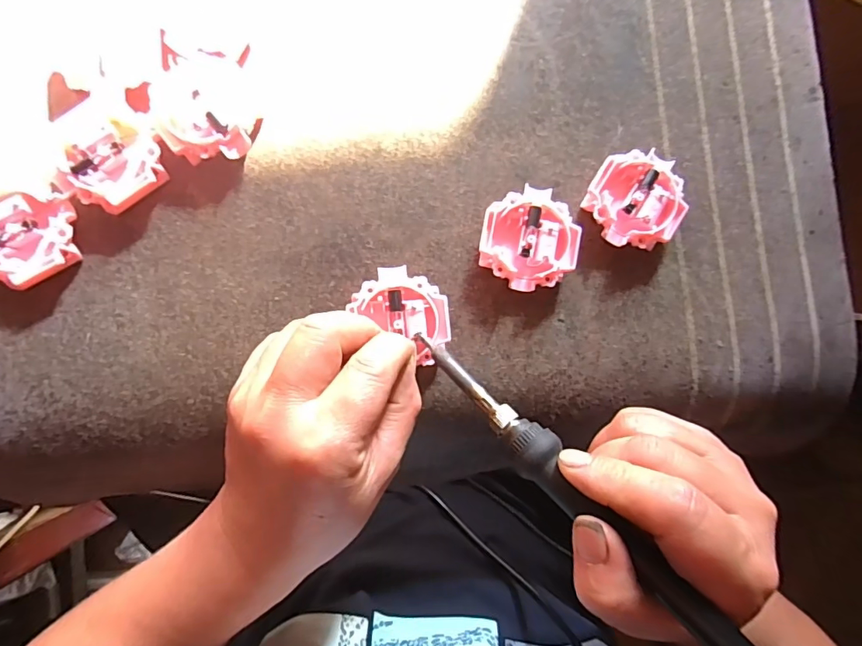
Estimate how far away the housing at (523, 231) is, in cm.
26.3
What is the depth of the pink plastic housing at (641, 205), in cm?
27.0
